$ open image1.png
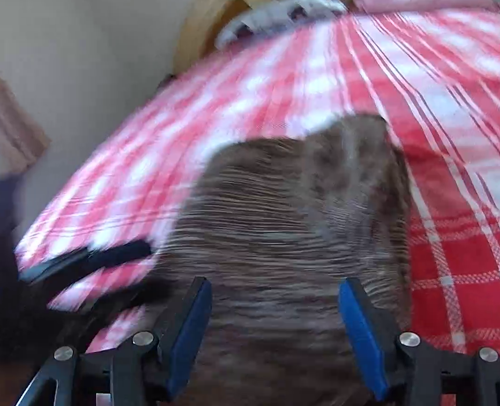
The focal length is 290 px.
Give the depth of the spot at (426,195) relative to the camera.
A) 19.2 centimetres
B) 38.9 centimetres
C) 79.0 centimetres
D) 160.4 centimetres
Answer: A) 19.2 centimetres
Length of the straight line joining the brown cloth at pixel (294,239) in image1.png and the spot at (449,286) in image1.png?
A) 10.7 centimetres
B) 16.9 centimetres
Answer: A) 10.7 centimetres
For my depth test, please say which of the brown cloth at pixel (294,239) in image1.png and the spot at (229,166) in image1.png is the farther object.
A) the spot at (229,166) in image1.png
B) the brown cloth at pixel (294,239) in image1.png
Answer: A) the spot at (229,166) in image1.png
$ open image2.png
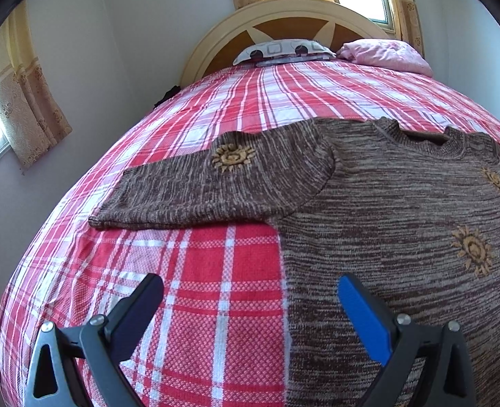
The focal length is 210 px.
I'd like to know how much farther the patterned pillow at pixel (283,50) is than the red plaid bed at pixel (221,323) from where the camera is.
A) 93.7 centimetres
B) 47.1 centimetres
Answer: A) 93.7 centimetres
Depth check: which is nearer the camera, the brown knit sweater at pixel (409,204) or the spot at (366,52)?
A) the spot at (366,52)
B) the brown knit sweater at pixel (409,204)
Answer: B) the brown knit sweater at pixel (409,204)
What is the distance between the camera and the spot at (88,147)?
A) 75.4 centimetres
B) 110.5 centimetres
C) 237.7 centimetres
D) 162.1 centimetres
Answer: B) 110.5 centimetres
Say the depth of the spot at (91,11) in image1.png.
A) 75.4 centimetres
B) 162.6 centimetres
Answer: B) 162.6 centimetres
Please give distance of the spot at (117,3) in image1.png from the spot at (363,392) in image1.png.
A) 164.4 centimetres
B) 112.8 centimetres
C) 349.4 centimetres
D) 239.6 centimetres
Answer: D) 239.6 centimetres
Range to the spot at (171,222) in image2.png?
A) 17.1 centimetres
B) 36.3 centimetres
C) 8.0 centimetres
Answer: A) 17.1 centimetres
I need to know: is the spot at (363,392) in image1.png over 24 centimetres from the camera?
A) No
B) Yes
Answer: A) No
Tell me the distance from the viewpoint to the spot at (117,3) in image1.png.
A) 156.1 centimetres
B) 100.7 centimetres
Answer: A) 156.1 centimetres
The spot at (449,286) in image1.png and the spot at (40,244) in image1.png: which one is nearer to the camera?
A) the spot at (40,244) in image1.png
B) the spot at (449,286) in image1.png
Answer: B) the spot at (449,286) in image1.png
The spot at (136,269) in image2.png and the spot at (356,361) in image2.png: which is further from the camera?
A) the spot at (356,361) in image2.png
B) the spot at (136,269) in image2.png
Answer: B) the spot at (136,269) in image2.png
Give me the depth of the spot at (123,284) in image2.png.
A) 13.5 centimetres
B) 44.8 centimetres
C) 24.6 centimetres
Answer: A) 13.5 centimetres
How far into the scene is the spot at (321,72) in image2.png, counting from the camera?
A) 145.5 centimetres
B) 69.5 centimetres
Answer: B) 69.5 centimetres
